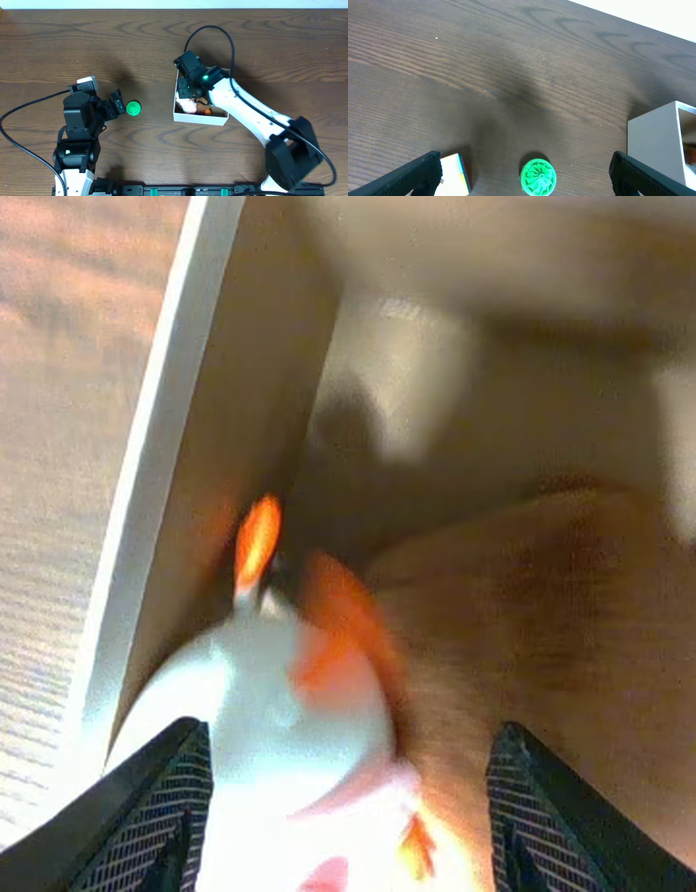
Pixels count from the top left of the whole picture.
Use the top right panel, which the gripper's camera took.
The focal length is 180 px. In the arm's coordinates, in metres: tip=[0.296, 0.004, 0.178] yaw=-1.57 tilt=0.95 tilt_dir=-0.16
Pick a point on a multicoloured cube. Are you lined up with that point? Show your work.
Multicoloured cube: at (455, 173)
Going straight down, the gripper lands at: (494, 178)
Gap right in the picture: about -0.050 m
Gap up in the picture: about 0.002 m
Picture right, in the arm's axes = (cos(yaw), sin(yaw)) = (cos(-1.57), sin(-1.57)) = (0.001, -1.000)
Picture up, in the arm's axes = (-sin(yaw), cos(yaw)) = (1.000, 0.001)
Move = gap right * picture right + gap up * picture up = -0.050 * (0.001, -1.000) + 0.002 * (1.000, 0.001) = (0.002, 0.050) m
Target = tip + move = (0.296, 0.004) + (0.002, 0.050) = (0.298, 0.054) m
Length of the move = sqrt(0.002^2 + 0.050^2) = 0.050 m
Lined up (within 0.02 m)? 0.050 >= 0.02, so no
